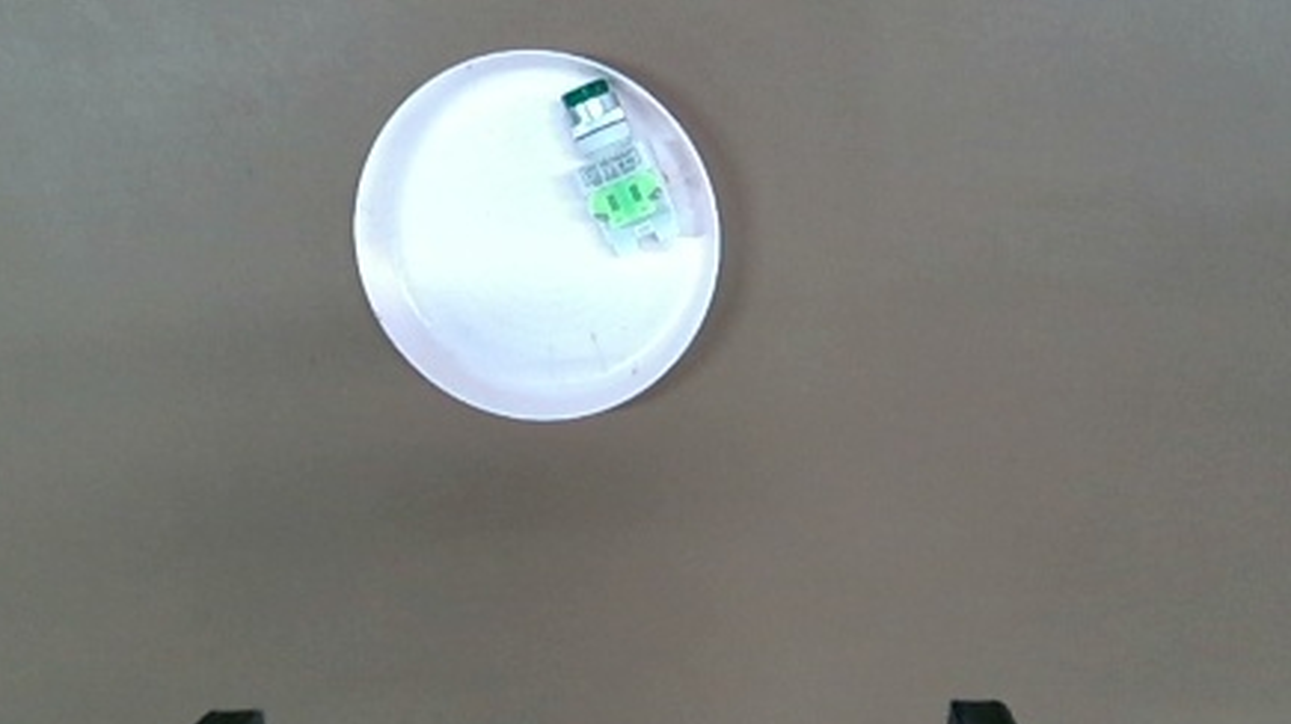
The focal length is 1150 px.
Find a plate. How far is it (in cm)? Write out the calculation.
Position in the image: (497, 289)
Endpoints: (537, 51), (537, 419)
Size in pixels = 419 - 51 = 368 px
Actual size ~ 18.5 cm
Distance from the camera = focal length * actual size / size in pixels = 1150 * 18.5 / 368 = 57.8 cm
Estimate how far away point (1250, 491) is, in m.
0.57
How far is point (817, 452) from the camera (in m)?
0.59
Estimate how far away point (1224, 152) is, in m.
0.54
